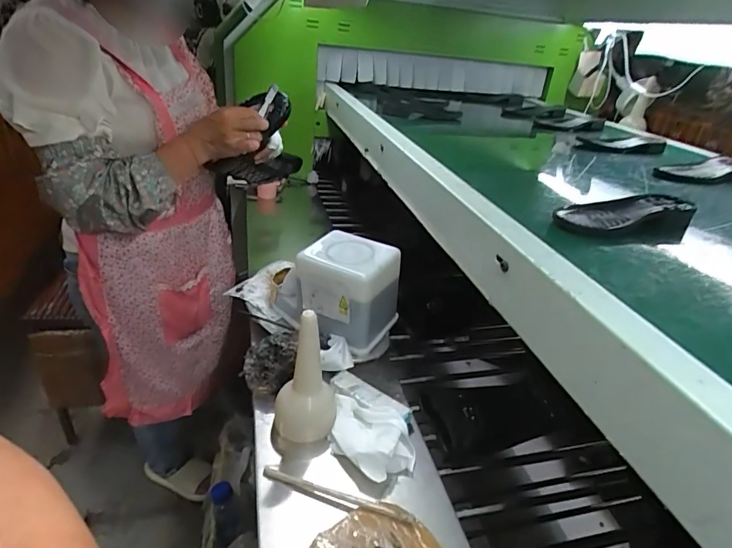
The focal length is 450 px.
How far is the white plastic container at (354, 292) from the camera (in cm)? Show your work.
Opposite edges: (354, 234), (354, 353)
True span ≈ 21.5 cm
Span in the image = 353 - 234 = 119 px
Distance from the camera = focal length × true span / span in the image = 450 × 21.5 / 119 = 81.3 cm
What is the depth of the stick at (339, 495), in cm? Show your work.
Opposite edges: (263, 471), (416, 519)
True span ≈ 20.0 cm
Span in the image = √((416 - 263)² + (519 - 471)²) = 160 px
Distance from the camera = focal length × true span / span in the image = 450 × 20.0 / 160 = 56.2 cm
